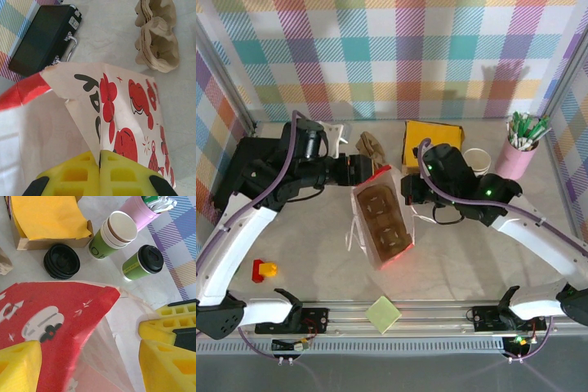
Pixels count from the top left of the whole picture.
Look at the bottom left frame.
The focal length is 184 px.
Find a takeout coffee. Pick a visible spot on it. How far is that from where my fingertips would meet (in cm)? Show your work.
Where the fingertips would meet: pixel (89, 350), depth ≈ 9.3 cm
Takeout coffee: pixel (143, 262), depth ≈ 50.6 cm
Ahead = object depth - fingertip depth = 50.6 - 9.3 = 41.3 cm
Right of the fingertips ≈ 15.2 cm
Down from the fingertips ≈ -8.4 cm
Distance = √(ahead² + right² + down²) = √(41.3² + 15.2² + (-8.4)²) = 44.8 cm
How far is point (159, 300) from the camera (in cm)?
65.1
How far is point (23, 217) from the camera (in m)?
0.45
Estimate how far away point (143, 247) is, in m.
0.52
